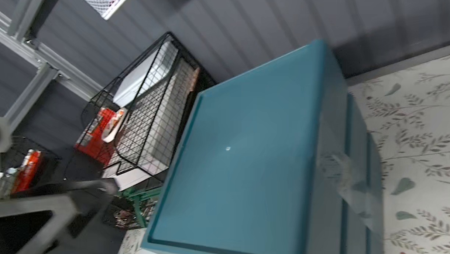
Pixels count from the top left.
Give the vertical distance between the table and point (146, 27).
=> 281 millimeters.
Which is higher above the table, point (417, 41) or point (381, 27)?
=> Point (381, 27).
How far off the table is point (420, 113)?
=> 0 millimeters.
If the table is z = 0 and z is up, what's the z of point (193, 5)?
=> 259 millimeters.
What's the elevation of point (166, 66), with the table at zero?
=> 227 millimeters.
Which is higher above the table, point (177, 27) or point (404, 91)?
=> Point (177, 27).
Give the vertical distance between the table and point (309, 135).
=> 221 millimeters.
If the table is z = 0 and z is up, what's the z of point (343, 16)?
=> 117 millimeters.
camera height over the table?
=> 371 millimeters.
